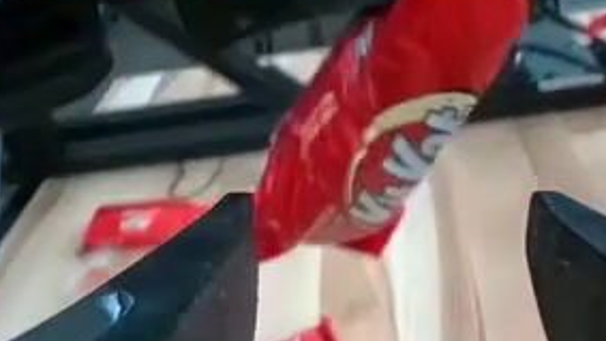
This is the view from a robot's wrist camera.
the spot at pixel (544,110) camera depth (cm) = 51.0
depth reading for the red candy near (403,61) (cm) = 9.0
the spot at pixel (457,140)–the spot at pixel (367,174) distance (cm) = 41.9
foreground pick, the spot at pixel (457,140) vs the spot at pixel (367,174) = spot at pixel (367,174)
